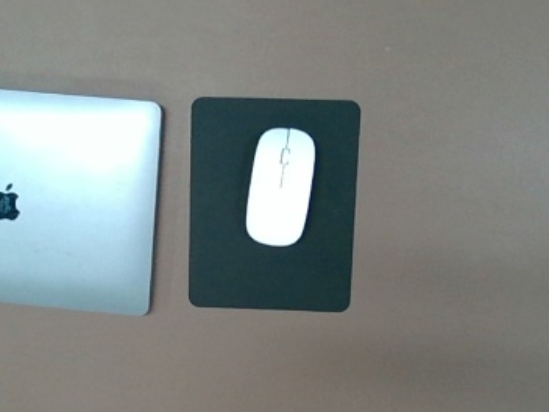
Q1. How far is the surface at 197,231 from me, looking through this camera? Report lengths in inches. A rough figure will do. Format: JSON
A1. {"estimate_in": 24}

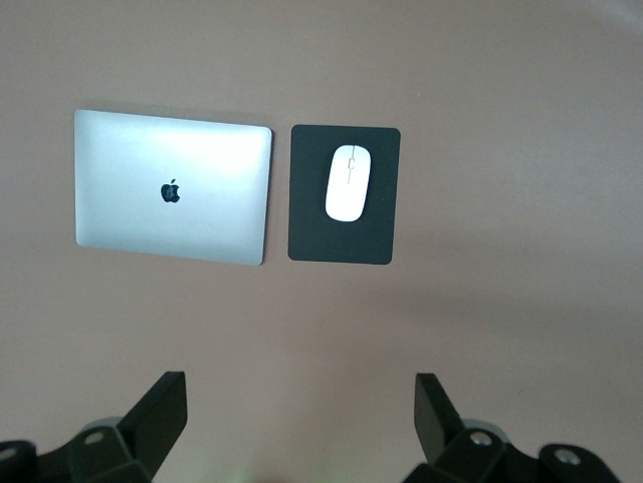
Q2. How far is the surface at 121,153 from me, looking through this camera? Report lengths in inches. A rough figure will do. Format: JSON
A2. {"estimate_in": 23}

